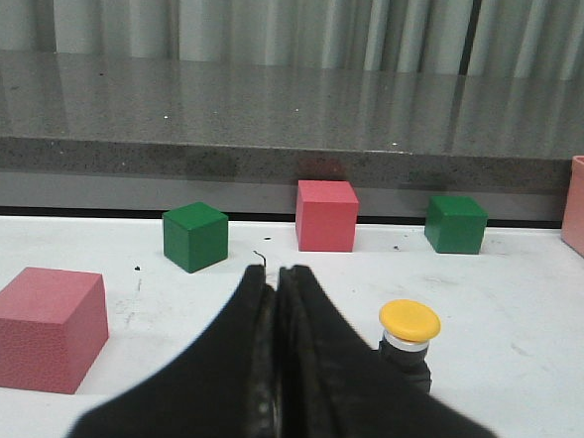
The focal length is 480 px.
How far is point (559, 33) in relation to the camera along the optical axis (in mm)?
1164

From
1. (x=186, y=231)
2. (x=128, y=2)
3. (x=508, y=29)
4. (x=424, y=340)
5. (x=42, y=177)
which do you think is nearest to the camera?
(x=424, y=340)

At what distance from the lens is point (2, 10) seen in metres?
1.025

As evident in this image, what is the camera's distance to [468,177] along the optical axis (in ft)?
1.924

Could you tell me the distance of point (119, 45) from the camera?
1.101m

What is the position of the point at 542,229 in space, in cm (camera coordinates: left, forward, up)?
(-31.5, 62.4, -1.2)

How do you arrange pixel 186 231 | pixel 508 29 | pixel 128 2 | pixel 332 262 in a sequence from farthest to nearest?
pixel 508 29, pixel 128 2, pixel 332 262, pixel 186 231

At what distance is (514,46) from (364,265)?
918mm

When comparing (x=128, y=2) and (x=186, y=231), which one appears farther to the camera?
(x=128, y=2)

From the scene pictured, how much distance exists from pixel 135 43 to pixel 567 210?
0.930m

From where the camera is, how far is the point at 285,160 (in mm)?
563

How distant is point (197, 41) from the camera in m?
1.093

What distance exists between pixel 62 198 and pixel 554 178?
0.586 meters

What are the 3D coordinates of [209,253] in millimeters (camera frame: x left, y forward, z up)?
(83, 489, -34)

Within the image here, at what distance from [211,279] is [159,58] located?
2.597 feet

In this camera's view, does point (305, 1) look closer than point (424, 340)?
No

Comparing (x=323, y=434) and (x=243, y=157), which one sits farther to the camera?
(x=243, y=157)

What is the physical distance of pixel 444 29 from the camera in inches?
44.48

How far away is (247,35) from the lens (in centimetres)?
113.4

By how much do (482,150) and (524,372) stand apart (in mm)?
294

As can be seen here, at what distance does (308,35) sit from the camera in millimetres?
1141

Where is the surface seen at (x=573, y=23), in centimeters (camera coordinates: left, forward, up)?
(-66.4, 114.2, 46.2)

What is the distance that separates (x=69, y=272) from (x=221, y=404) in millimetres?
340
